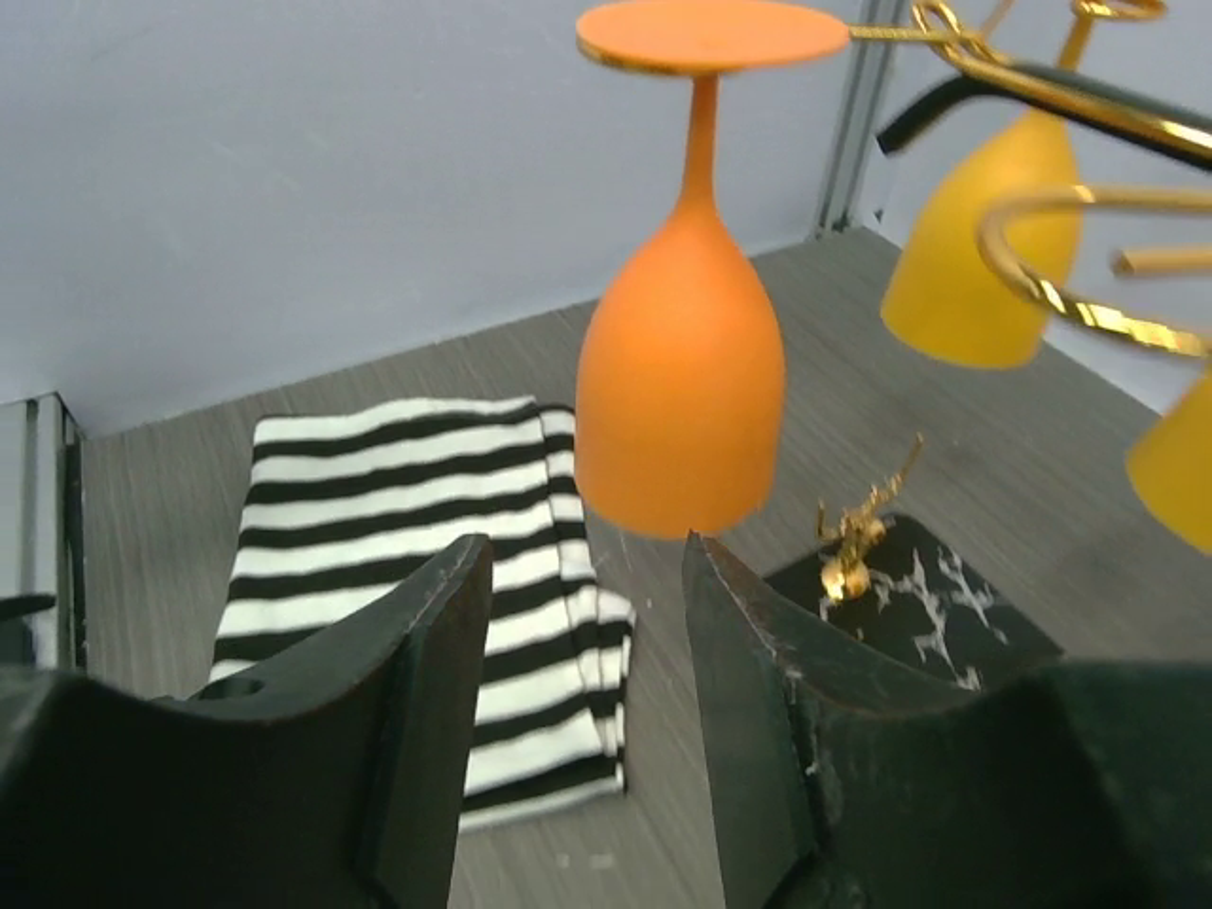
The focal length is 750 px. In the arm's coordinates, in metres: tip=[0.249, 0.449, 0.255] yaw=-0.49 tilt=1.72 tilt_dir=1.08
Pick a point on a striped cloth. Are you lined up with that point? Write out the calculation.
Striped cloth: at (355, 497)
Going straight down, the gripper lands: below the picture
Error right in the picture: about -0.144 m
Error up in the picture: about 0.235 m
Picture right, in the arm's axes = (cos(yaw), sin(yaw)) = (cos(-0.49), sin(-0.49)) = (0.882, -0.471)
Picture up, in the arm's axes = (-sin(yaw), cos(yaw)) = (0.471, 0.882)
Move = error right * picture right + error up * picture up = -0.144 * (0.882, -0.471) + 0.235 * (0.471, 0.882) = (-0.016, 0.275) m
Target = tip + move = (0.249, 0.449) + (-0.016, 0.275) = (0.233, 0.724) m
Distance to move = sqrt((-0.016)^2 + 0.275^2) = 0.275 m
Lined up (within 0.02 m)? 0.275 >= 0.02, so no
